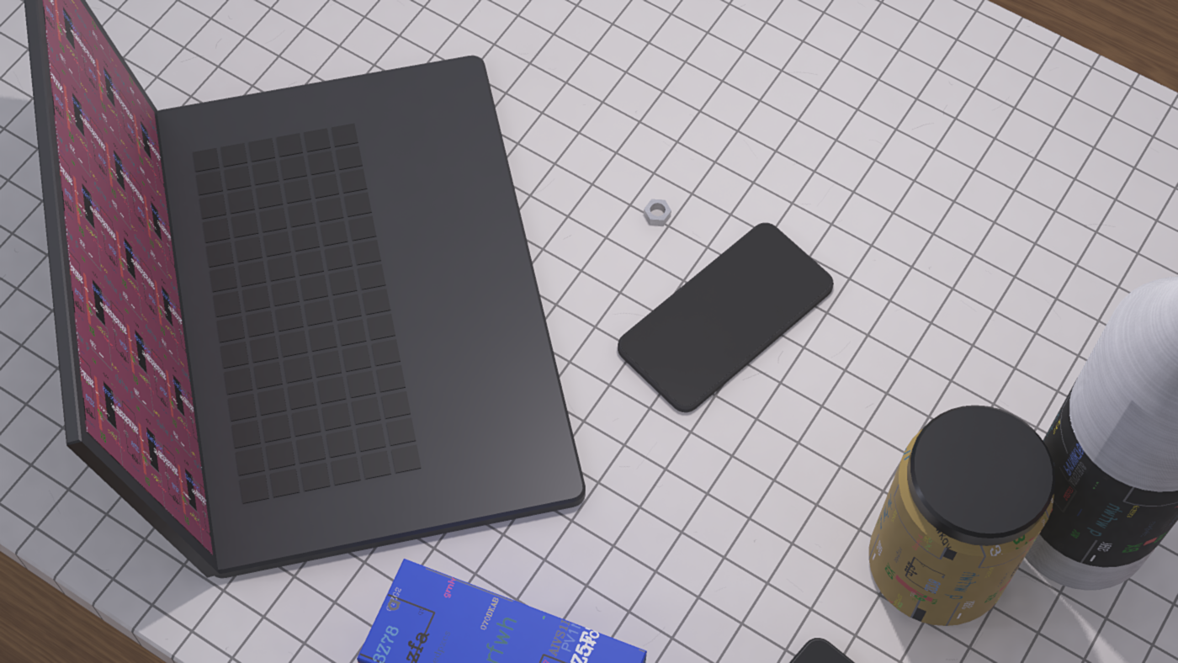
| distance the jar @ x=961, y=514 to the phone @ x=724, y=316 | 26.0 centimeters |
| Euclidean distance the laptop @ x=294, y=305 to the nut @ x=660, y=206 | 25.3 centimeters |
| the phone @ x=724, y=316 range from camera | 118.0 centimeters |
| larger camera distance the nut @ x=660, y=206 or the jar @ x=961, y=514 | the nut |
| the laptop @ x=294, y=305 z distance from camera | 117.8 centimeters |
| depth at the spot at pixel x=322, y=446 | 113.1 centimeters |
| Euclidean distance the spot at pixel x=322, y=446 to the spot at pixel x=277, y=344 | 8.0 centimeters |
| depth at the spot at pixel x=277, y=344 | 116.5 centimeters |
